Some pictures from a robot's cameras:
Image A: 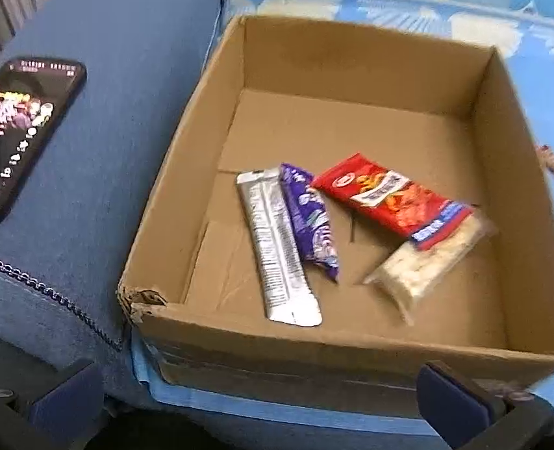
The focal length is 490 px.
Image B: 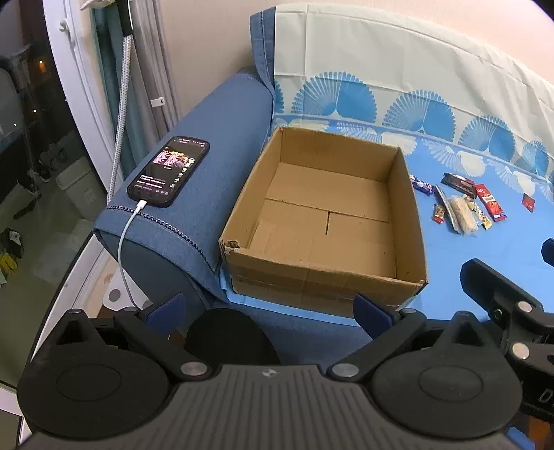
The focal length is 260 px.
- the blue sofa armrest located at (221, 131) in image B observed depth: 18.9 inches.
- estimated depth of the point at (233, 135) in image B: 19.5 inches.
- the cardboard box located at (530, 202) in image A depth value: 13.5 inches.
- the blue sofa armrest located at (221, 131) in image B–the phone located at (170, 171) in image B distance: 6.6 inches.
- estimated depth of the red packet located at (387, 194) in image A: 16.4 inches.
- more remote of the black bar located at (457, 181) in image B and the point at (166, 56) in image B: The point at (166, 56) in image B.
